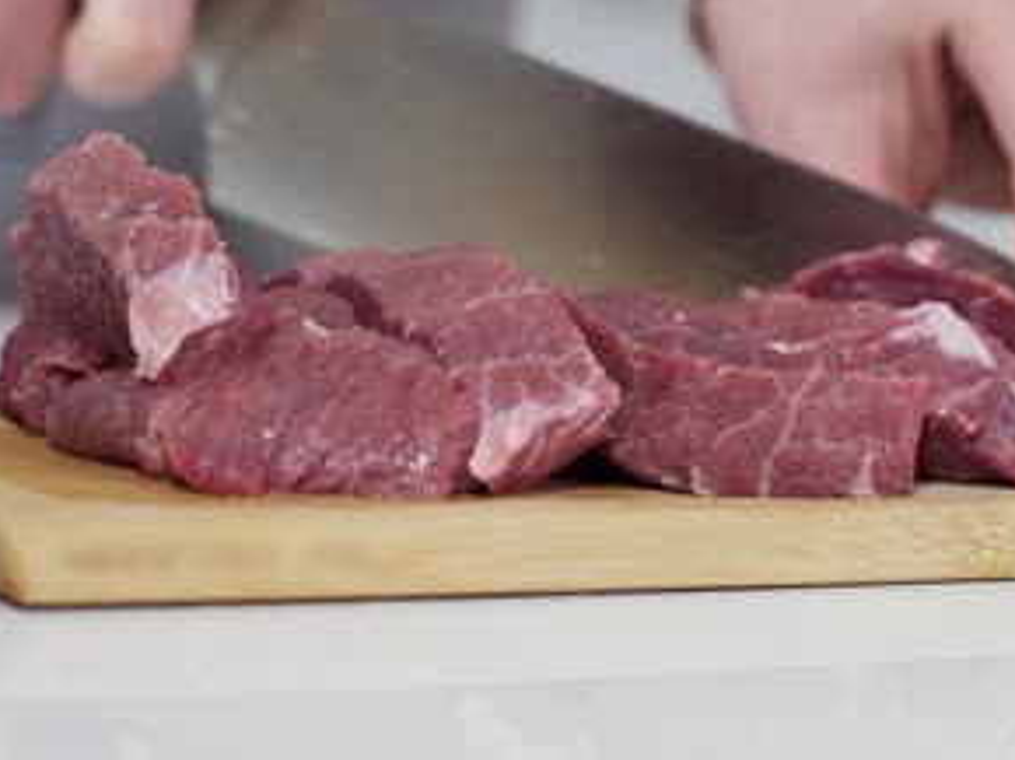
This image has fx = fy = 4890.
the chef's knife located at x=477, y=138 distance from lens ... 101.6cm.
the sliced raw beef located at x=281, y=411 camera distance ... 85.1cm.
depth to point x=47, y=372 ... 89.7cm.
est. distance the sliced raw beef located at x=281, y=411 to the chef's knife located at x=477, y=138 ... 17.4cm.
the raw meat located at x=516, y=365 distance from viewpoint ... 86.3cm.
